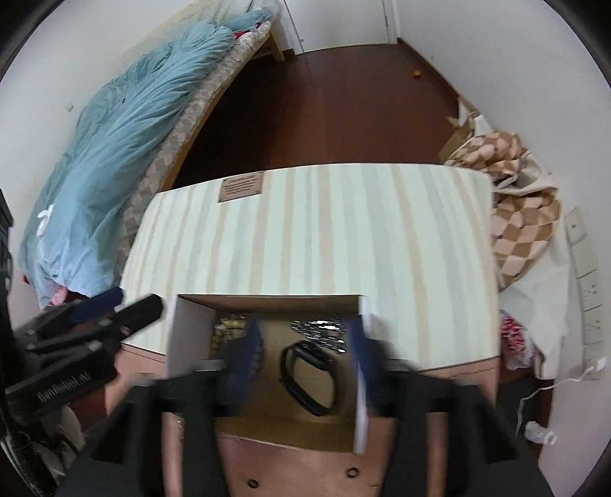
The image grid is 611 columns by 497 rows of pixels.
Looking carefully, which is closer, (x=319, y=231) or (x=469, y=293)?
(x=469, y=293)

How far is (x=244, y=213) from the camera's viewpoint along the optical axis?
314 mm

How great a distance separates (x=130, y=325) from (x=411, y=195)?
30.4 cm

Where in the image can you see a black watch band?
[307,369]

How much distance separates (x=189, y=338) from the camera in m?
0.22

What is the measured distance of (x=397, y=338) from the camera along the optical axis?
208mm

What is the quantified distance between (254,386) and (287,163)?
3.047ft

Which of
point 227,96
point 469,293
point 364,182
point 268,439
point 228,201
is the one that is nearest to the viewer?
point 268,439

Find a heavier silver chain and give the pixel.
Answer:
[319,327]

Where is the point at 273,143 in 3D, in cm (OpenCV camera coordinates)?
(-14.6, -56.6, 104.4)

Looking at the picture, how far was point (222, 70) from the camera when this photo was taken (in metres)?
0.71

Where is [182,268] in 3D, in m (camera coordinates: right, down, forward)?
(-0.176, 0.013, 0.311)

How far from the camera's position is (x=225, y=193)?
1.117ft

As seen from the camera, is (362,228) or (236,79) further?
(236,79)

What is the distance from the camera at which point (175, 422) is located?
0.739 ft

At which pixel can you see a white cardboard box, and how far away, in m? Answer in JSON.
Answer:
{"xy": [183, 337], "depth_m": 0.208}

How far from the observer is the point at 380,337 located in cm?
21.3

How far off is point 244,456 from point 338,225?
0.968ft

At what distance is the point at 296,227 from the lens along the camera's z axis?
284 mm

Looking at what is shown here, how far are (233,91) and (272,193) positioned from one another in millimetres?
1759
